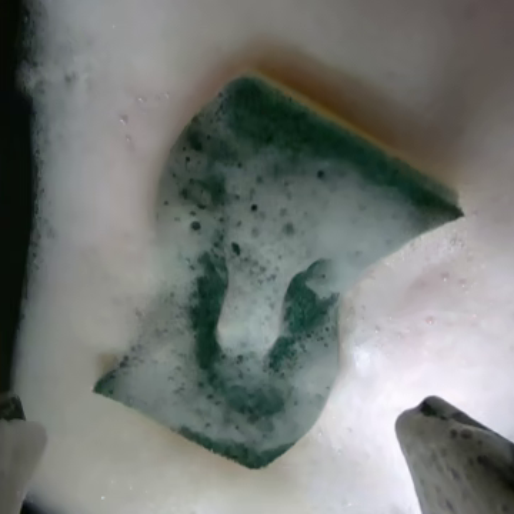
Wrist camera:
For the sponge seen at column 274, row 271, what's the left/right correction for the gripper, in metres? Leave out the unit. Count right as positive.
+0.017

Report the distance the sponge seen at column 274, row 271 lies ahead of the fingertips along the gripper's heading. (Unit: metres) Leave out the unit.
0.051

